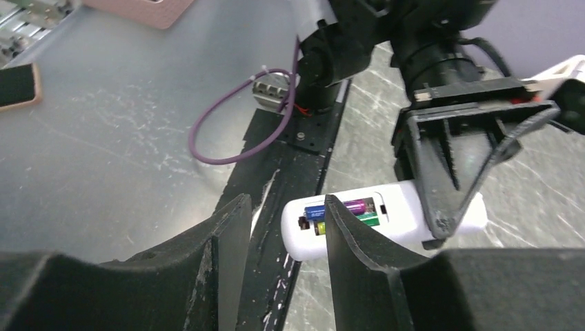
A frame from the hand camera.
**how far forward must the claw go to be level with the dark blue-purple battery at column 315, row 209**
0.029 meters.

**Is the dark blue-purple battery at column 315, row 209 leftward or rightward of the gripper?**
Right.

